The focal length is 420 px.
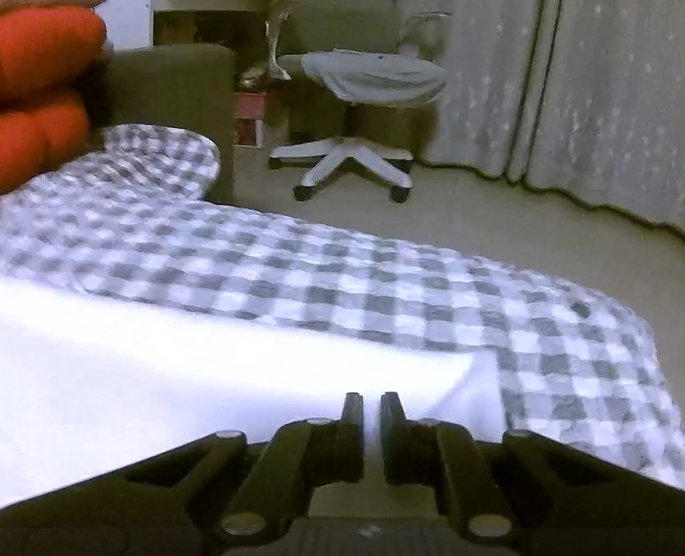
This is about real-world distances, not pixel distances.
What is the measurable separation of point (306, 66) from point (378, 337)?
1069 millimetres

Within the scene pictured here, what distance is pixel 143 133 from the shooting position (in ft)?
1.74

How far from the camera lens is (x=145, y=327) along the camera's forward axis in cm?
18.1

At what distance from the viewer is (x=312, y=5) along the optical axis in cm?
120.5

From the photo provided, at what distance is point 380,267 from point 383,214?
103.1 centimetres

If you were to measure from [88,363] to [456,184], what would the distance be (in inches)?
60.67

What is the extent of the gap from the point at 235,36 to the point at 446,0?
2.871 ft

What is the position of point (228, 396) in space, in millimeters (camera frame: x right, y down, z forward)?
(-46, 47, 160)

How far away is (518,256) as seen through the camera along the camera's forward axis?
1150mm

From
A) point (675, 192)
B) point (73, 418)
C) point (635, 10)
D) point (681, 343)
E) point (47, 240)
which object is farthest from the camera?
point (675, 192)

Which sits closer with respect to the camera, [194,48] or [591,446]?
[591,446]

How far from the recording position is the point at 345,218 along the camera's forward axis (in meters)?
1.23

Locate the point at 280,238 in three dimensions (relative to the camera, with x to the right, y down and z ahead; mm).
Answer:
(-45, -29, 304)

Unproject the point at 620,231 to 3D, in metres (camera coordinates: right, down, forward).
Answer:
(1.109, -0.205, 1.418)

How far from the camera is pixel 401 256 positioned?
0.29 m

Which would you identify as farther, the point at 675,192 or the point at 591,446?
the point at 675,192

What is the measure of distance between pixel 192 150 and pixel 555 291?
474mm

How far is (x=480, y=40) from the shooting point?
1.38 m

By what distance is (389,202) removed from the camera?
135.5cm

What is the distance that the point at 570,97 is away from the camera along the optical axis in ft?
4.36

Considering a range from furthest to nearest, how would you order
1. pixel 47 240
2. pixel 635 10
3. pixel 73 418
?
pixel 635 10
pixel 47 240
pixel 73 418

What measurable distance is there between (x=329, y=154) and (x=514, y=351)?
125.4cm

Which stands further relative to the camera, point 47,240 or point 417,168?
point 417,168
